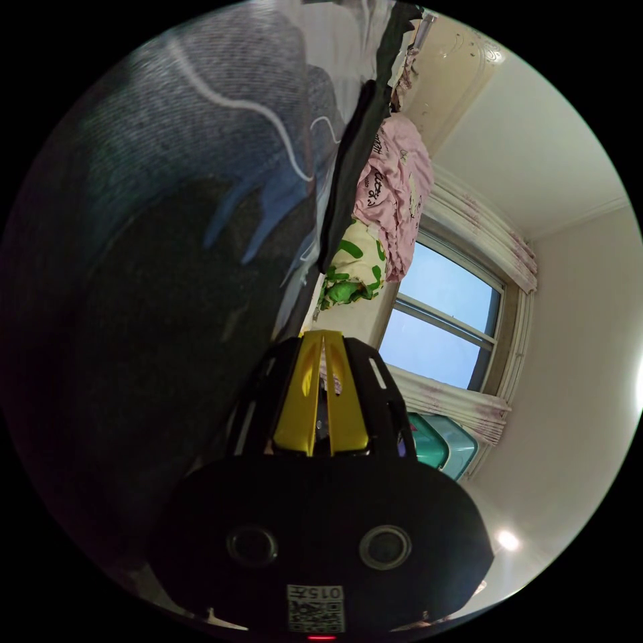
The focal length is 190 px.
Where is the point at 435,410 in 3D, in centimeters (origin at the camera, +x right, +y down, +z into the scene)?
(96.6, 71.6, 136.7)

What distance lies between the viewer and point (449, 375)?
1748mm

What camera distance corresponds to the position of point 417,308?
176.8cm

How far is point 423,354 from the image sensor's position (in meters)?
1.746

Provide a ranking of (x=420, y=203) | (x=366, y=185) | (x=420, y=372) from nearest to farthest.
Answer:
(x=366, y=185), (x=420, y=203), (x=420, y=372)

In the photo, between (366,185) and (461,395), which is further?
(461,395)

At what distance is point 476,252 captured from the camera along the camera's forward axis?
1616mm

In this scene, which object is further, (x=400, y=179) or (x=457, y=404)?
(x=457, y=404)

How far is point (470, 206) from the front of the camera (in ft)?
4.495

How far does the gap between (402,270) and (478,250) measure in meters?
1.317

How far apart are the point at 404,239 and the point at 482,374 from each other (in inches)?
77.79

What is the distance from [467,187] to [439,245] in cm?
80.4

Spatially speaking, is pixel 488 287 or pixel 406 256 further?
pixel 488 287

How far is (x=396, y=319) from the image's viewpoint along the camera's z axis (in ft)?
5.742

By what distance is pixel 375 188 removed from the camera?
0.642m

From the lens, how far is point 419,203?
1015mm

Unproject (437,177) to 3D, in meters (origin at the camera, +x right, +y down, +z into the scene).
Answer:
(1.184, -1.562, 1.362)

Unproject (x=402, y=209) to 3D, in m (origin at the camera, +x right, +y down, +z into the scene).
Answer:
(0.387, -0.570, 0.763)

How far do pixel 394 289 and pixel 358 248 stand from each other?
1.004 meters

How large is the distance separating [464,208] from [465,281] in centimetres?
85.1

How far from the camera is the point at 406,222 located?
0.867 meters

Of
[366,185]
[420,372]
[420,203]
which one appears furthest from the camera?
[420,372]

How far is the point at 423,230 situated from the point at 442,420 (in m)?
1.951
